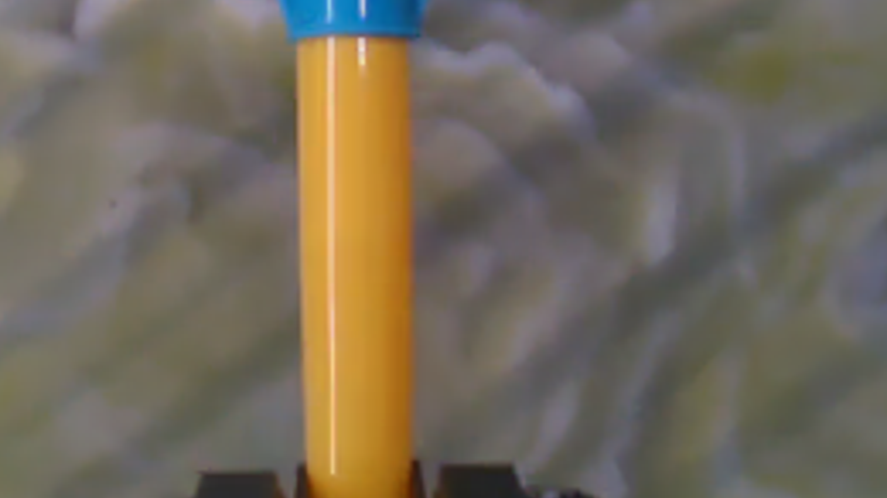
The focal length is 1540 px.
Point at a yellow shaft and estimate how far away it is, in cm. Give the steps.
Position in the image: (356, 117)
Edge pixels: (306, 291), (411, 289)
Size in the image = √((411 - 306)² + (291 - 289)²) = 105 px
Physical size ≈ 1.1 cm
Depth = focal length · physical size / size in the image = 1540 · 1.1 / 105 = 16.1 cm
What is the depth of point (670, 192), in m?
0.352
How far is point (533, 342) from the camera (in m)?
0.352
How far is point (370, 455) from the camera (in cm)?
15.6
